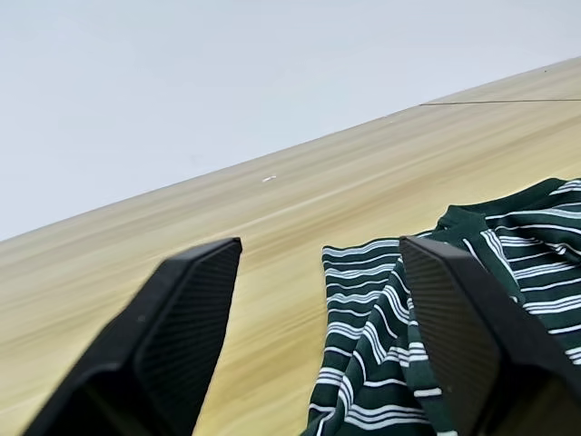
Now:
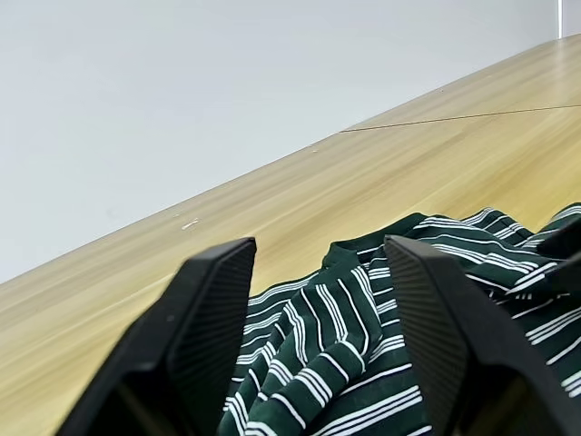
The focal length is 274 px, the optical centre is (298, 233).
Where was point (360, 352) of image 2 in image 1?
hidden
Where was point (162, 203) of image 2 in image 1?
[240, 157]
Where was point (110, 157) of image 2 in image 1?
[202, 104]
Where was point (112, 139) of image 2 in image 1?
[206, 86]
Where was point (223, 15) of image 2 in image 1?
out of view
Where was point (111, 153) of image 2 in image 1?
[203, 101]
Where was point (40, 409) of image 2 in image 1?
hidden
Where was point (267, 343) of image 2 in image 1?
[383, 288]
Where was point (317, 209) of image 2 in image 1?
[410, 175]
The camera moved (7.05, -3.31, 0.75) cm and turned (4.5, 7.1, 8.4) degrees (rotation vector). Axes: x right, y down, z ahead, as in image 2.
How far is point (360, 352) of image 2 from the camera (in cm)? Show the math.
In image 1: hidden, so can't triangulate
Estimated depth ≈ 17.7 cm
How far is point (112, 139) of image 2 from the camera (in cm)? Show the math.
In image 1: (206, 86)
Lens distortion: small
Corrected for the turn = (206, 86) rotated by (-4.5, -7.1, -8.4) degrees = (151, 123)
Shift in x = 151 - 112 = 39 px
Pixels from centre = 151 - 298 = -147 px
Depth = (focal length * move right - pixels from centre * move ahead) / shift = (274 * 7.05 - (-147) * 0.75) / 39 = (1931.7 - (-110.25)) / 39 = 2041.95 / 39 = 52.4 cm
